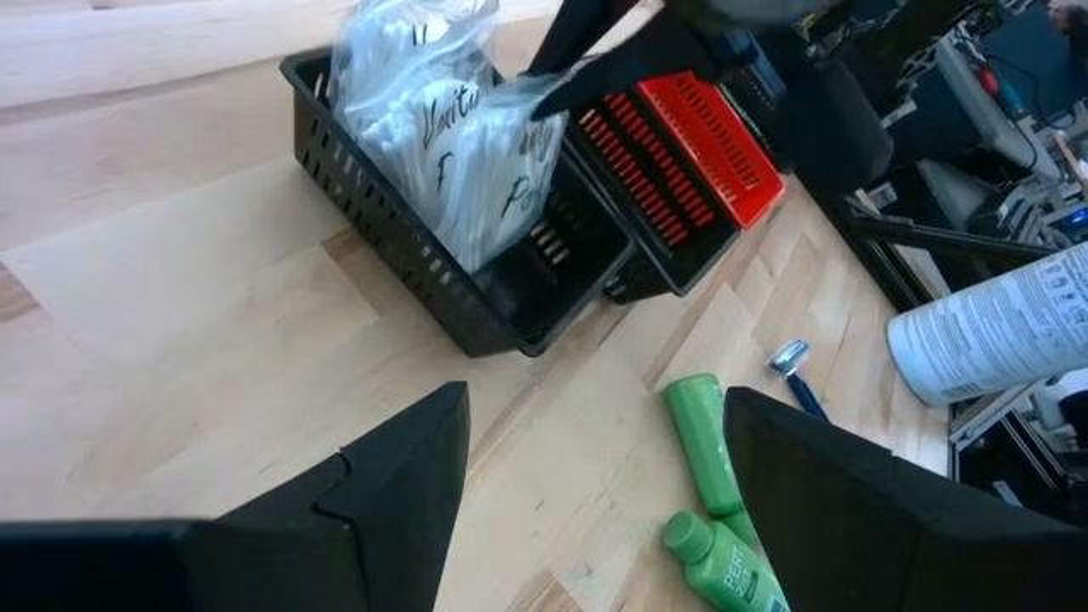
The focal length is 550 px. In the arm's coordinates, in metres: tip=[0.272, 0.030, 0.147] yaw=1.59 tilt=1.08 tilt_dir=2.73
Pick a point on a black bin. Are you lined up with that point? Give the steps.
Black bin: pixel (408, 255)
Going straight down, the gripper lands at: (336, 530)
Gap right in the picture ≈ -0.003 m
Gap up in the picture ≈ 0.108 m
Picture right, in the arm's axes = (cos(yaw), sin(yaw)) = (cos(1.59), sin(1.59)) = (-0.019, 1.000)
Picture up, in the arm's axes = (-sin(yaw), cos(yaw)) = (-1.000, -0.019)
Move = gap right · picture right + gap up · picture up = -0.003 · (-0.019, 1.000) + 0.108 · (-1.000, -0.019) = (-0.108, -0.005) m
Goal = tip + move = (0.272, 0.030) + (-0.108, -0.005) = (0.164, 0.025) m
Length of the move = √((-0.108)² + (-0.005)²) = 0.108 m
Lined up (within 0.02 m)? 0.108 ≥ 0.02, so no
